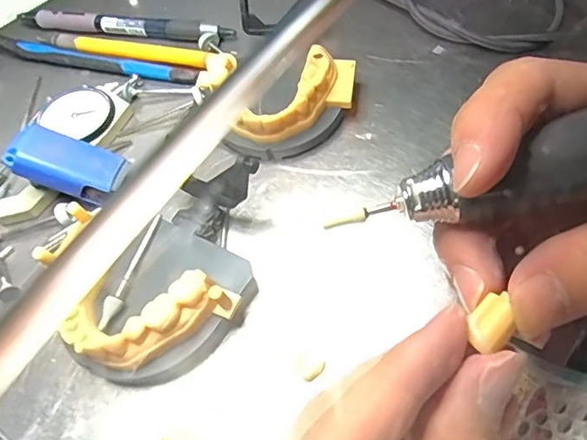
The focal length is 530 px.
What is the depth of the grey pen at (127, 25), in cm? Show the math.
Opposite edges: (19, 17), (236, 36)
Physical span across the line of sight: about 13.1 cm
Apparent span = sqrt((236 - 19)^2 + (36 - 17)^2) = 218 px
Depth = focal length * physical span / apparent span = 530 * 13.1 / 218 = 31.8 cm
